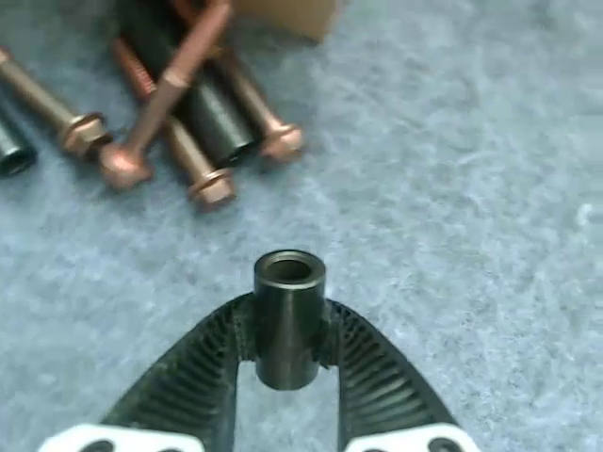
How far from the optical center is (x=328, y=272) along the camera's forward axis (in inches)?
6.69

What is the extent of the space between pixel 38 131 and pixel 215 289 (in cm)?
9.2

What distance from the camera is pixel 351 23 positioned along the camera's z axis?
16.9cm

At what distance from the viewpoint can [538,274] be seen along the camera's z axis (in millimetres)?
174

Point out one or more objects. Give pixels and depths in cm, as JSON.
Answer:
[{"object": "sleeve", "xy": [289, 283], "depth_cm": 10.3}, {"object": "carpet", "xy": [471, 188], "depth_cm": 17.2}]

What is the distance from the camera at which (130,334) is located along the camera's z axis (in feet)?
0.551

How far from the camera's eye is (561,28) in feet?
0.563

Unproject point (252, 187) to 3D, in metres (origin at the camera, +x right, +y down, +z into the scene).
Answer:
(-0.024, -0.015, 0.169)

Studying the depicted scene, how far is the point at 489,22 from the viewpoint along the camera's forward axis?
0.560ft

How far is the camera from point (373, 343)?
0.103 meters

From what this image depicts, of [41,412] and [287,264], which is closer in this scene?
[287,264]

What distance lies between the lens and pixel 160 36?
0.501 ft

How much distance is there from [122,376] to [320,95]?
13.6 centimetres

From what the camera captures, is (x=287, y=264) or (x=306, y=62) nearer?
(x=287, y=264)

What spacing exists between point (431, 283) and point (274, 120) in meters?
0.090

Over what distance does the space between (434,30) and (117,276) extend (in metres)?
0.159

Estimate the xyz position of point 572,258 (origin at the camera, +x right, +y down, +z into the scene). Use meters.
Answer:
(0.106, 0.013, 0.174)

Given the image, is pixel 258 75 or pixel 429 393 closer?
pixel 429 393
